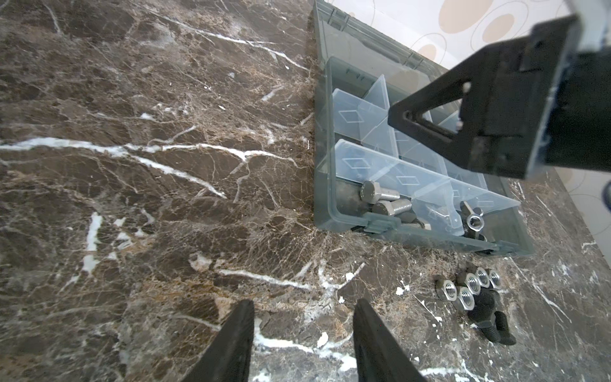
### Sideways, where's the hex nut located at 463,303 compared to the fingertips? Report lengths in cm.
18.5 to the right

### how far ahead of the gripper tips is the hex nut located at 463,303 along its axis
Report lengths in cm.
10.1

